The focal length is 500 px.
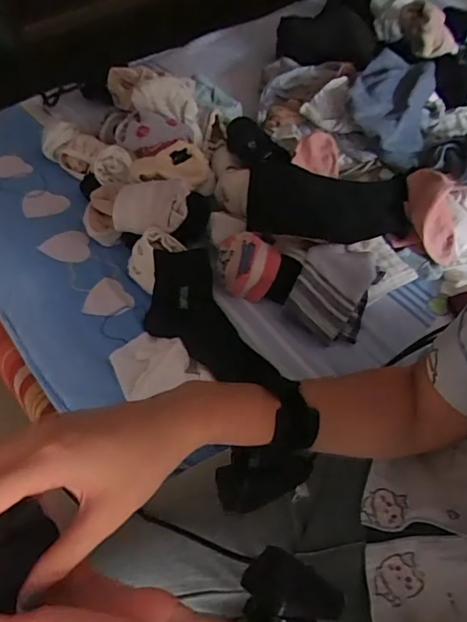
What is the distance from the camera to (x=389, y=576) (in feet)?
1.29

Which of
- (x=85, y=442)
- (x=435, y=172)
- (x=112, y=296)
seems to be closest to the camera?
(x=85, y=442)

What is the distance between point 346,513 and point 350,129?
0.56m

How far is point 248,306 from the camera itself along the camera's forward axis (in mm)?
626

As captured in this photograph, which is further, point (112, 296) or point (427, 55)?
point (427, 55)

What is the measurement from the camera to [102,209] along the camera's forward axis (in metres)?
0.63

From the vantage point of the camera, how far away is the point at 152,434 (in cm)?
28.2

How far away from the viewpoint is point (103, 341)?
0.57m

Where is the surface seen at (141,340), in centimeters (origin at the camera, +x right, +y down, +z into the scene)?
(-10.6, 3.5, 57.5)

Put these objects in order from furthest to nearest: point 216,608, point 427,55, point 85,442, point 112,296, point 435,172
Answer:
point 427,55 > point 435,172 > point 112,296 > point 216,608 > point 85,442

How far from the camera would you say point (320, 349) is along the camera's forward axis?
0.61 meters

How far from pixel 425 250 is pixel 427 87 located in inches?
11.23

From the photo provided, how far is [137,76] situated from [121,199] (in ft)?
0.67

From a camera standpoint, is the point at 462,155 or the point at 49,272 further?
the point at 462,155

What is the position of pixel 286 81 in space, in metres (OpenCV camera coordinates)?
(0.087, -0.377, 0.816)

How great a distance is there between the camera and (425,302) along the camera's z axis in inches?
25.67

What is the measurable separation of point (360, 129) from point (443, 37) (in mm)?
285

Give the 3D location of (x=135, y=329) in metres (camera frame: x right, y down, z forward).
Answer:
(-0.116, 0.022, 0.587)

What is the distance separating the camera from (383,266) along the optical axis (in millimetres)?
654

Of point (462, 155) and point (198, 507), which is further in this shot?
point (462, 155)

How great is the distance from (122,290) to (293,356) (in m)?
0.23

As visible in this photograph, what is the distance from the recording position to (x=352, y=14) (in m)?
0.92

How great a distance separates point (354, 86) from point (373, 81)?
1.13 inches
